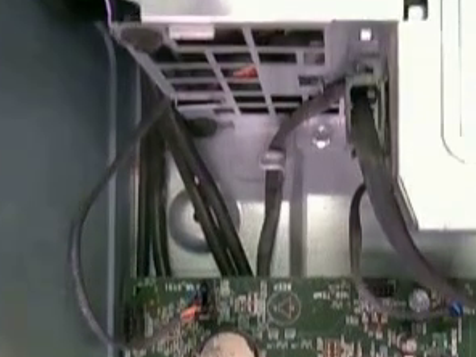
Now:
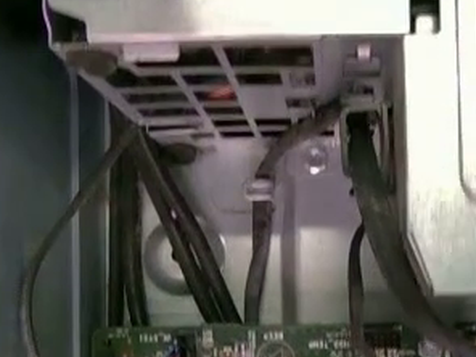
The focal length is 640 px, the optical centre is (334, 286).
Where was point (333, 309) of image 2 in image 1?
[335, 264]
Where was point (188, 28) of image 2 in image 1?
[223, 12]
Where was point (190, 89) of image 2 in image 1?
[218, 66]
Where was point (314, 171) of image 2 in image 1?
[320, 145]
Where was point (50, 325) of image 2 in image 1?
[91, 269]
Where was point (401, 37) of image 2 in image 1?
[396, 23]
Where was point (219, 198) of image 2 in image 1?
[236, 168]
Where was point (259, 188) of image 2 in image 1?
[272, 159]
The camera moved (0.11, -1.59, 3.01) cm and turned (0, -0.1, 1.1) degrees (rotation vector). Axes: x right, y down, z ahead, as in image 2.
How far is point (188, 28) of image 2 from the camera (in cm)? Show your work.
Same point in image 1: (223, 12)
Lens distortion: small
Corrected for the turn = (223, 12) rotated by (0, 0.1, -1.1) degrees = (219, 14)
Shift in x = 219 - 188 = 31 px
Pixels from centre = 219 - 334 = -115 px
Depth = (focal length * move right - pixels from centre * move ahead) / shift = (640 * 0.11 - (-115) * 3.01) / 31 = (70.4 - (-346.15)) / 31 = 416.55 / 31 = 13.4 cm
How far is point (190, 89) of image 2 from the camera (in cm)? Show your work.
Same point in image 1: (218, 66)
Lens distortion: small
Corrected for the turn = (218, 66) rotated by (0, 0.1, -1.1) degrees = (215, 68)
Shift in x = 215 - 190 = 25 px
Pixels from centre = 215 - 334 = -119 px
Depth = (focal length * move right - pixels from centre * move ahead) / shift = (640 * 0.11 - (-119) * 3.01) / 25 = (70.4 - (-358.19)) / 25 = 428.59 / 25 = 17.1 cm
